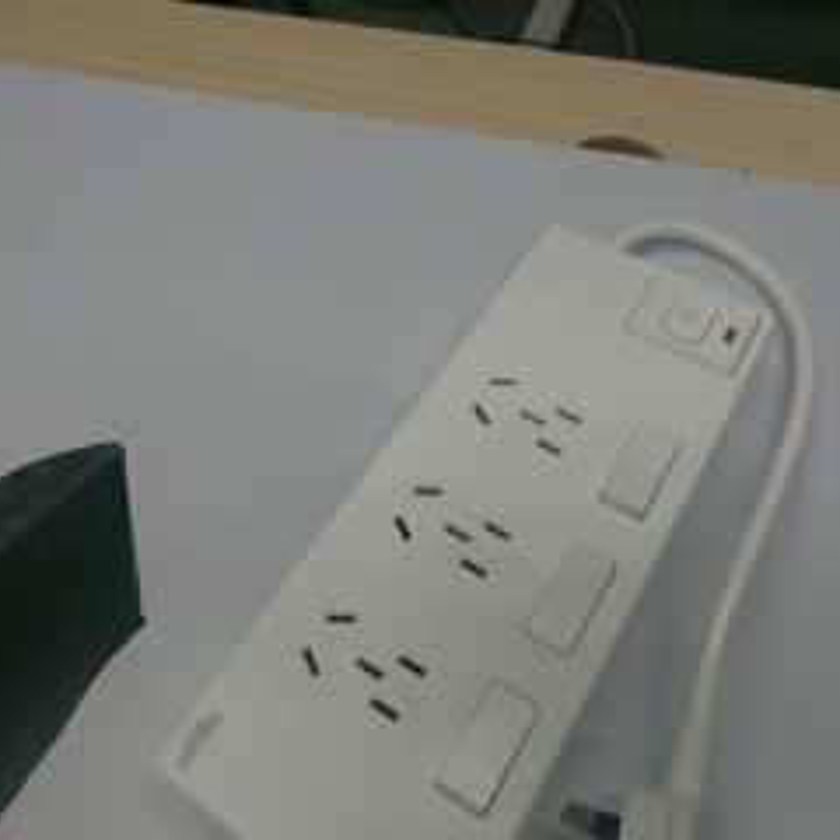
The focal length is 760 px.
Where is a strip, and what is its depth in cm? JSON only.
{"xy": [481, 540], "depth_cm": 21.4}
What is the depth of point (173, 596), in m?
0.24
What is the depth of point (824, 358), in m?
0.27
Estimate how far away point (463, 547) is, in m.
0.21
